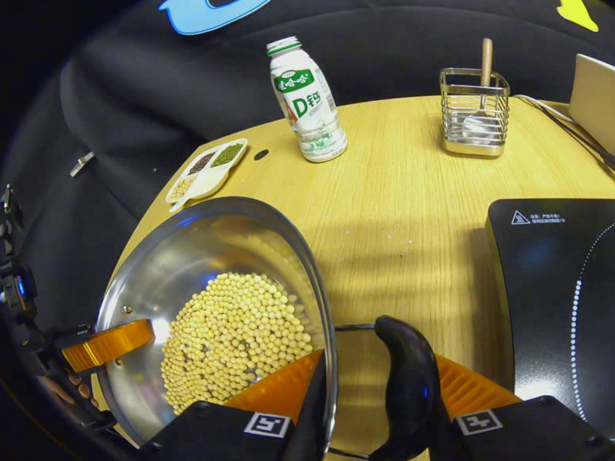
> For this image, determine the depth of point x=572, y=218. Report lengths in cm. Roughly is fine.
11 cm.
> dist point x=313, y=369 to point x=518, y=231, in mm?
157 mm.
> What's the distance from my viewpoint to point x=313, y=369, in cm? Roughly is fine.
11 cm.
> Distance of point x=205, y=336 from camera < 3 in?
No.
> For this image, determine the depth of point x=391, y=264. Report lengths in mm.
202 mm.
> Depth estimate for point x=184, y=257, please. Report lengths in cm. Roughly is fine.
24 cm.
